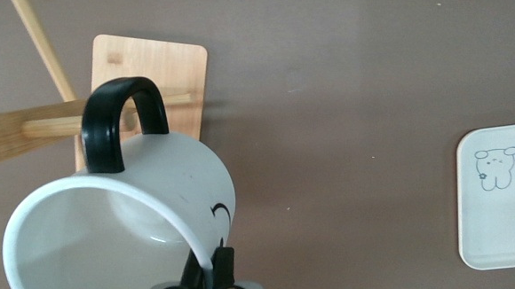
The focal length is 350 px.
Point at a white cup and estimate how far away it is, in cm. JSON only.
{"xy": [113, 229], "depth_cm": 21.4}
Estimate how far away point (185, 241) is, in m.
0.23
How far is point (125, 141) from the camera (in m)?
0.18
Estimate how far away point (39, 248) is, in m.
0.16
